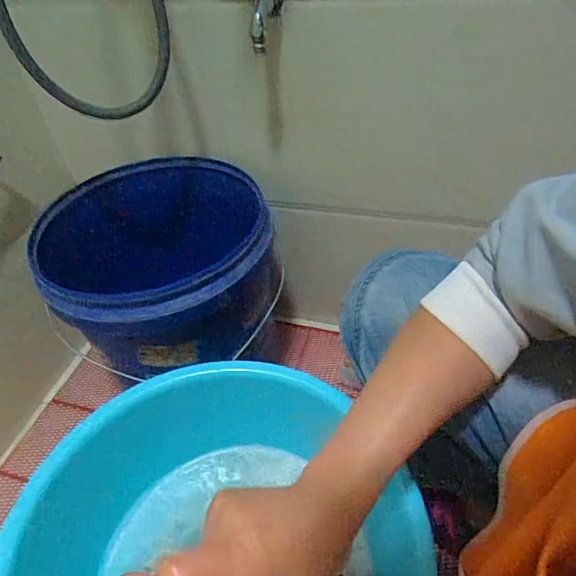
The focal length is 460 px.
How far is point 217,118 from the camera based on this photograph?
0.74 metres

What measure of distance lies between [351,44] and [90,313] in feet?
1.49

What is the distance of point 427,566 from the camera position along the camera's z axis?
37.9 cm

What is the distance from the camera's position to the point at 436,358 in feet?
1.04

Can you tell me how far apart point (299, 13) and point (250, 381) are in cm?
43.5

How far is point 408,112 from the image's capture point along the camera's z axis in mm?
602

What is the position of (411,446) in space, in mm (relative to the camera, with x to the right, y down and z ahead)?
(84, 107, 307)

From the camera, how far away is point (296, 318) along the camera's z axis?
961mm

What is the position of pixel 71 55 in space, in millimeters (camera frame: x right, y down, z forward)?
(-317, -341, 689)

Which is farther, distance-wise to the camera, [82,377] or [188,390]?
[82,377]

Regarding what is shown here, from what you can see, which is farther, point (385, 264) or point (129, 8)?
point (129, 8)

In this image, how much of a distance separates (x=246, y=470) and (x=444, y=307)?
1.089 feet

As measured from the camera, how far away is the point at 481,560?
356 mm

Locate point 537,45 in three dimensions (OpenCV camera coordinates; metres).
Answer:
(0.271, -0.263, 0.487)

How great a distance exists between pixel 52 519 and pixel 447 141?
2.034ft

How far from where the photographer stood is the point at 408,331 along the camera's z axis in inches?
13.52

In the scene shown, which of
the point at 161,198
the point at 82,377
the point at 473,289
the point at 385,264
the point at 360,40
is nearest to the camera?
the point at 473,289

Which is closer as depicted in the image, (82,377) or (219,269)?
(219,269)

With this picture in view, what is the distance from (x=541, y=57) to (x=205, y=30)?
409 millimetres

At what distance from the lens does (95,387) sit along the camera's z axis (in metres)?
0.88

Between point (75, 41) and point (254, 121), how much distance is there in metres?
0.27

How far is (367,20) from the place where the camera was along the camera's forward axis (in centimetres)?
53.1

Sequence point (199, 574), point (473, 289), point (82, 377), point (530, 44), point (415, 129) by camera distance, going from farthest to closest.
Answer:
point (82, 377)
point (415, 129)
point (530, 44)
point (473, 289)
point (199, 574)
